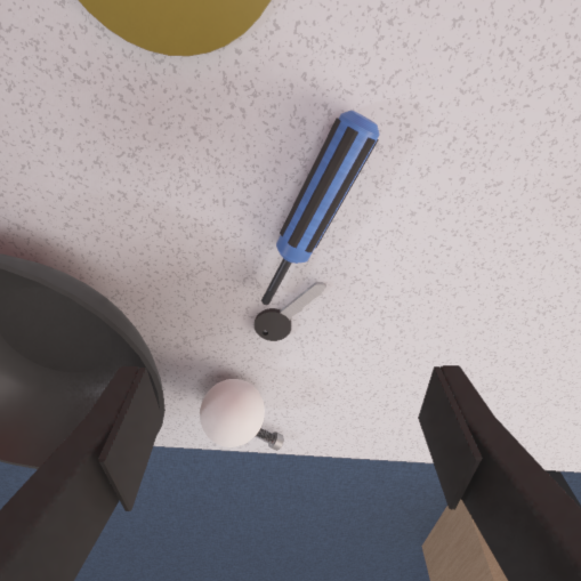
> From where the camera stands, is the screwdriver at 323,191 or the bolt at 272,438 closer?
the screwdriver
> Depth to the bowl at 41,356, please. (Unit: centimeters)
24.2 centimeters
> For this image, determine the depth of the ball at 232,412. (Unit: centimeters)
22.3 centimeters
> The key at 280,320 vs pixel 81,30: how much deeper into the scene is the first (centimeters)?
7.8 centimeters
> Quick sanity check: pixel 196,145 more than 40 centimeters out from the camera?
no
